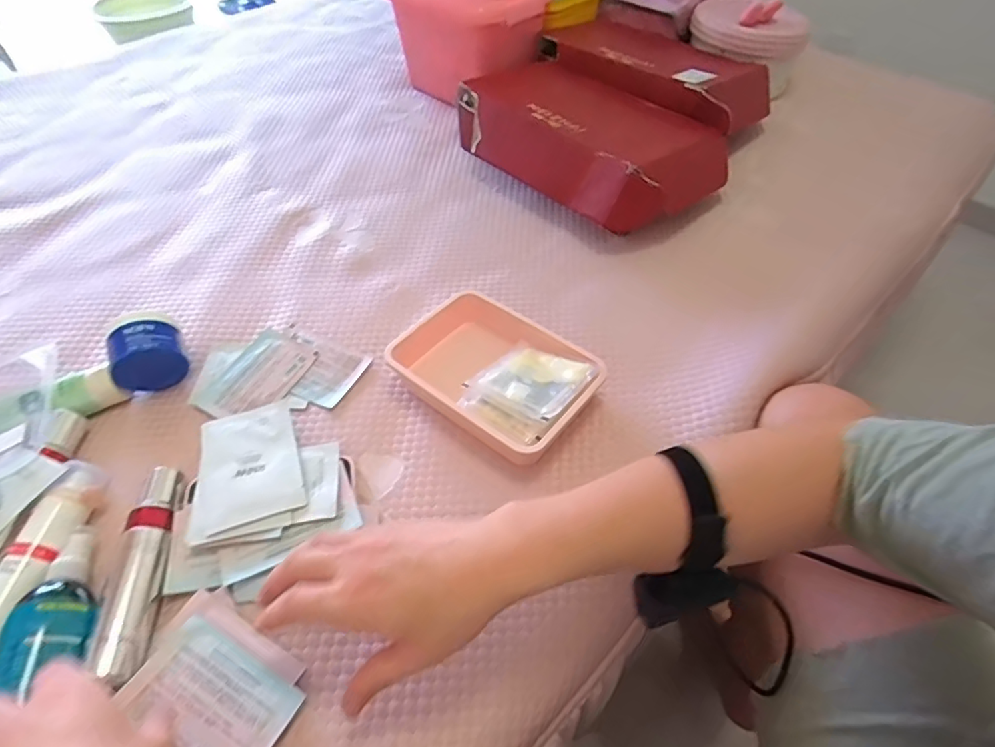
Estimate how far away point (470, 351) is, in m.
0.534
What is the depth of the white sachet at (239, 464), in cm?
49.9
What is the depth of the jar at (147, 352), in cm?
56.4
